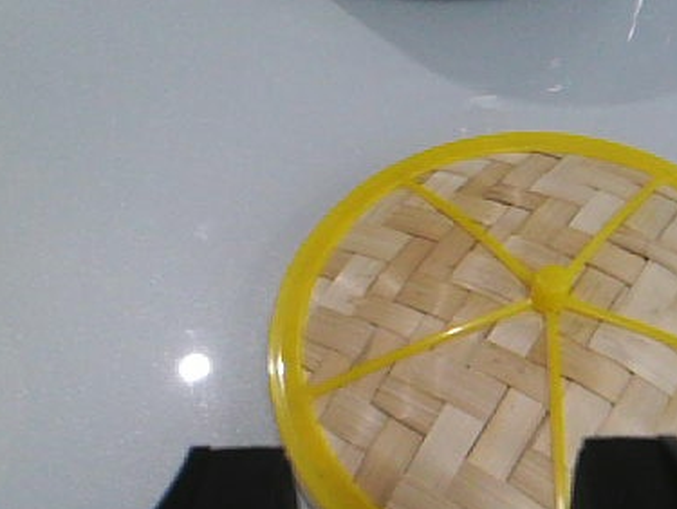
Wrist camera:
Query: So how far away from us is the spot at pixel <280, 87> in this picture? Use cm. Answer in JSON.
Result: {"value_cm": 47.0}
Query: Where along the depth axis is the spot at pixel <264, 82>, counting from the camera? Use cm. Answer in JSON.
Result: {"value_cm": 47.4}
Query: Quick one: depth of the spot at pixel <316, 417>? Use cm. Answer in JSON.
Result: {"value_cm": 32.4}
Query: From the camera, how far is the spot at pixel <80, 479>? Use cm. Answer in JSON.
Result: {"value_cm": 34.5}
Query: Who's closer to the camera, the spot at pixel <313, 251> or the spot at pixel <632, 484>? Answer in JSON.
Result: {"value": "spot at pixel <632, 484>"}
Query: What distance is the spot at pixel <177, 222> from the camera at? Use cm. Answer in JSON.
Result: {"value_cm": 41.9}
